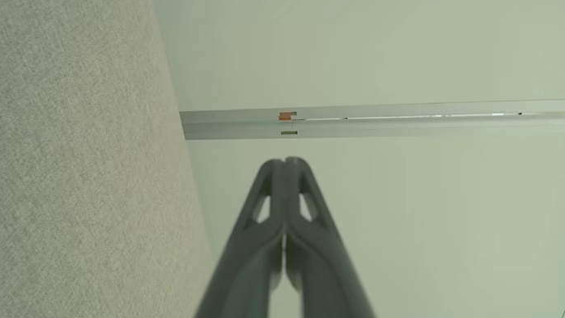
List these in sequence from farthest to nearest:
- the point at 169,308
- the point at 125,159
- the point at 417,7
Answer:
the point at 417,7, the point at 169,308, the point at 125,159

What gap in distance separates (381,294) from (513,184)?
43.6 cm

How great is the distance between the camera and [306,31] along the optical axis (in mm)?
718

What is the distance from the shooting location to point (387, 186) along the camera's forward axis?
89.3 cm

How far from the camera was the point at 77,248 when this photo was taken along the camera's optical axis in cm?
25.3

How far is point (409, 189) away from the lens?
89.3cm

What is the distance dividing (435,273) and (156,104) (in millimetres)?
880

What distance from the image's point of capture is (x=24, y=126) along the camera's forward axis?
0.206 meters

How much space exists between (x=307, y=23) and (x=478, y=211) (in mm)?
572

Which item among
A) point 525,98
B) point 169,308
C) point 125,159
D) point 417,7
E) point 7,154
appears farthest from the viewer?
point 525,98

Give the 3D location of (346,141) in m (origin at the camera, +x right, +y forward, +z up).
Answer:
(0.133, 0.838, 0.039)

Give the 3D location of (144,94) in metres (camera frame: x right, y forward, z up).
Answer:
(-0.125, 0.355, 0.059)

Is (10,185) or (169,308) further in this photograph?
(169,308)

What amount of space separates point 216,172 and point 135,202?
56.1 centimetres

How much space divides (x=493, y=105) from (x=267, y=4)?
473 millimetres

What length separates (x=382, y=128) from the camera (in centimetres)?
81.5

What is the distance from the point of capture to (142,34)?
0.354m

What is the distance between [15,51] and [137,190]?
0.546 feet

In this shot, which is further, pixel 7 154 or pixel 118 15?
pixel 118 15

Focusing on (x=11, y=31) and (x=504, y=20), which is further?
(x=504, y=20)

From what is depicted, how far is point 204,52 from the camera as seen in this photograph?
0.744 metres

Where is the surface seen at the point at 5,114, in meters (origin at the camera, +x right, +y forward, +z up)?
(-0.139, 0.192, 0.023)

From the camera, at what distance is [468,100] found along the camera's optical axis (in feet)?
2.541
